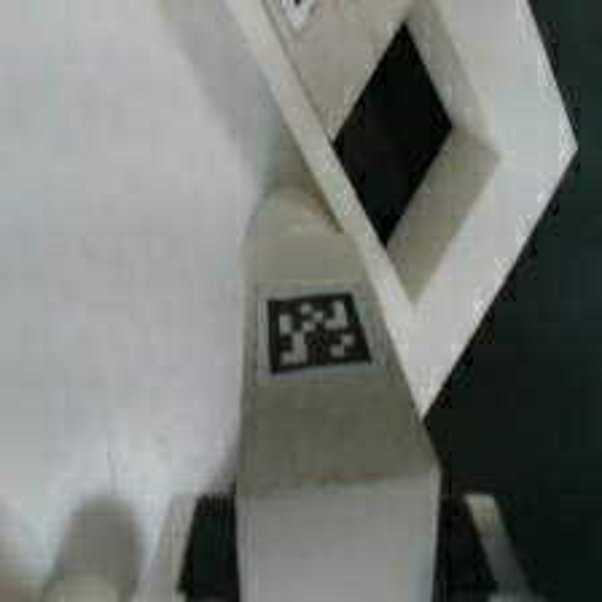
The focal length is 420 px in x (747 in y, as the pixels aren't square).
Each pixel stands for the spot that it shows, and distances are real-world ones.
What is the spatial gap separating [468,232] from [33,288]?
0.140 meters

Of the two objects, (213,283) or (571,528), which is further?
(571,528)

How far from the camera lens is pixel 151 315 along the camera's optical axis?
0.147m

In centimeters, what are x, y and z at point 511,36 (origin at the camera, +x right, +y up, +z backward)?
(5.9, 4.2, -12.1)

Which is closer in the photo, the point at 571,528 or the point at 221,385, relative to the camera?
the point at 221,385

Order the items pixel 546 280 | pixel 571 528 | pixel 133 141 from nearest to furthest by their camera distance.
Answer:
1. pixel 133 141
2. pixel 546 280
3. pixel 571 528

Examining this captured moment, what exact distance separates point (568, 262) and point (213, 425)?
0.149 metres

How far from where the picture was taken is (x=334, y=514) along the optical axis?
65 mm

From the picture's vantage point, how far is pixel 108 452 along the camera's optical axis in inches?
6.07

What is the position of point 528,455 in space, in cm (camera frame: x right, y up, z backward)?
(10.2, -4.1, -19.5)

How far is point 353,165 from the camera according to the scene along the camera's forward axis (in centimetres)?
15.2

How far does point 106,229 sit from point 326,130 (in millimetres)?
75

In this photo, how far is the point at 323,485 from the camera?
64 mm

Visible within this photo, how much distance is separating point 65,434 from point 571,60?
7.83 inches

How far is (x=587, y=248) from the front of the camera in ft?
0.583

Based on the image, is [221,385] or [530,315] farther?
[530,315]

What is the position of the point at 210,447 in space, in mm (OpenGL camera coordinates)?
(-36, -32, -161)

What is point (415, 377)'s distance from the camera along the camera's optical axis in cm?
13.9

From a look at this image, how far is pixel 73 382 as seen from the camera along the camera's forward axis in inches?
5.78

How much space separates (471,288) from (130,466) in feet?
0.410

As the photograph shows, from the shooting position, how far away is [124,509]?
16.0cm

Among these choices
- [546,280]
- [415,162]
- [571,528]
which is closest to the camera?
[415,162]

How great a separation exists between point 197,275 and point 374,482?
0.320ft
